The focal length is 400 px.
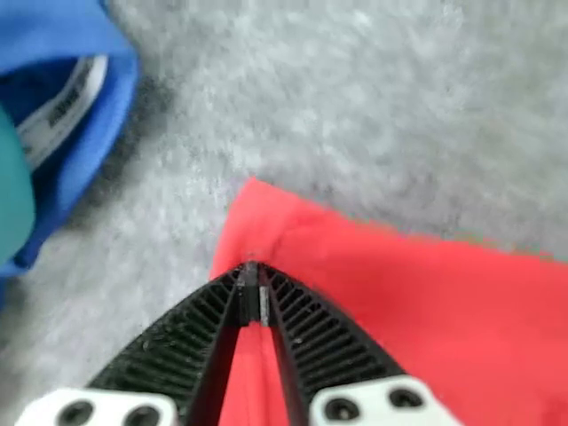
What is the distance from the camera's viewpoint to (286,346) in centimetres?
8.9

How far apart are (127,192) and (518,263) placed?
0.127 m

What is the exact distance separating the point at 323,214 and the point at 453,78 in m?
0.055

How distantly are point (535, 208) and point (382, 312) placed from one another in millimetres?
62

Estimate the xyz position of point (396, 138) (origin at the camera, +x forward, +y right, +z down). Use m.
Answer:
(0.124, 0.038, -0.021)

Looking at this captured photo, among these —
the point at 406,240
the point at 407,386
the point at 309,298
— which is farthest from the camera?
the point at 406,240

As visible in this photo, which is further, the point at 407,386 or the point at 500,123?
the point at 500,123

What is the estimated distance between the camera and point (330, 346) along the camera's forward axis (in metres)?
0.088

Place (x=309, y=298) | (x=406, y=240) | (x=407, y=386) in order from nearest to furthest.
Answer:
(x=407, y=386) → (x=309, y=298) → (x=406, y=240)

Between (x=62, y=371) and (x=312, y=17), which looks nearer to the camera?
(x=312, y=17)

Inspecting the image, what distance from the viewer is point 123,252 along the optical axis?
0.130 metres

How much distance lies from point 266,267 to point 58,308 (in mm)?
72

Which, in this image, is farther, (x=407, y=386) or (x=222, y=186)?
(x=222, y=186)

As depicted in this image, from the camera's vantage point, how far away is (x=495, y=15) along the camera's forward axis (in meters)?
0.116

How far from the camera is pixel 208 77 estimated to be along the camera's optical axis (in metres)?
0.116

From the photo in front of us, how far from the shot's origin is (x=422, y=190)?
0.130m

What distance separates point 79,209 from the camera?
0.125 meters

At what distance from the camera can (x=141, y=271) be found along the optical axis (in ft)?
0.434

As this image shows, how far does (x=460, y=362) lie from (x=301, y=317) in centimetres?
6.9

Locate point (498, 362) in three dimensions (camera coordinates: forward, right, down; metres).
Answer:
(0.135, 0.075, 0.052)

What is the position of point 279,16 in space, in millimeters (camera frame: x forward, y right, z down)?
(113, 2, -53)

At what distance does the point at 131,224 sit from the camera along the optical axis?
127 millimetres

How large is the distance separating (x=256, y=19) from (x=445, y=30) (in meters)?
0.054
